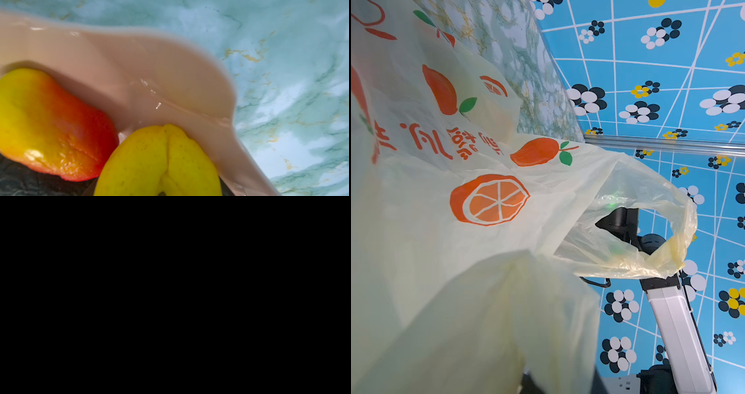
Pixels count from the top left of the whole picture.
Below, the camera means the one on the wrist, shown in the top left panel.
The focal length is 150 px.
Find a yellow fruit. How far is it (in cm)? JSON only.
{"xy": [156, 187], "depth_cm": 6.4}
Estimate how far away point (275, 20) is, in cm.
9.7
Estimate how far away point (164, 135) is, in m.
0.078
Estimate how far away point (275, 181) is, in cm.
16.2
